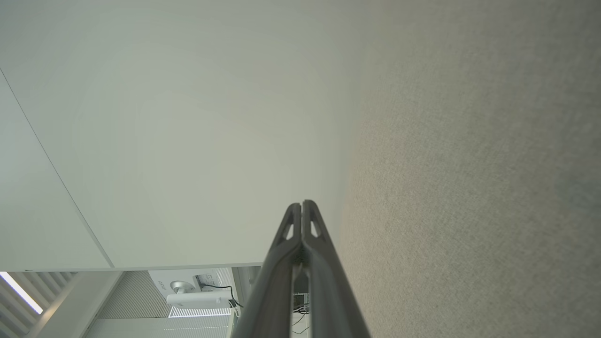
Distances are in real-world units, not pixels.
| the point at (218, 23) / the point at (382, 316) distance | 565 mm |
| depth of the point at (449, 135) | 168 mm |
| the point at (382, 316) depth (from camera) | 286 mm |
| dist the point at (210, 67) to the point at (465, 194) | 508 mm |
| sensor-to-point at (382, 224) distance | 279 mm |
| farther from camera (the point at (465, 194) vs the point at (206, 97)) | The point at (206, 97) |
